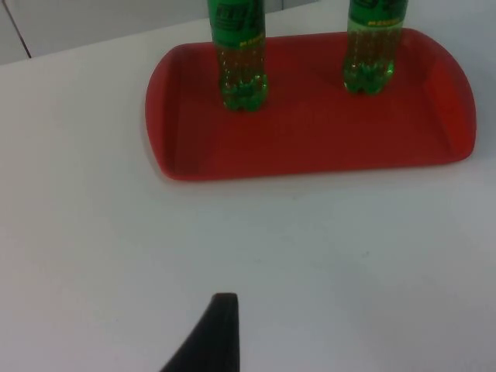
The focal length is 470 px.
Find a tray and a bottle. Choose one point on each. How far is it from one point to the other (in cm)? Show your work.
Tray: at (312, 127), depth ≈ 56.5 cm
Bottle: at (376, 19), depth ≈ 52.3 cm
Gap across the image ≈ 12.8 cm
Depth gap = 56.5 - 52.3 = 4.2 cm
Distance = √(gap across the image² + depth gap²) = √(12.8² + 4.2²) = 13.5 cm
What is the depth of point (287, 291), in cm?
43.3
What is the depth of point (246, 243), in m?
0.468
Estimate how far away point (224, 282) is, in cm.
44.2
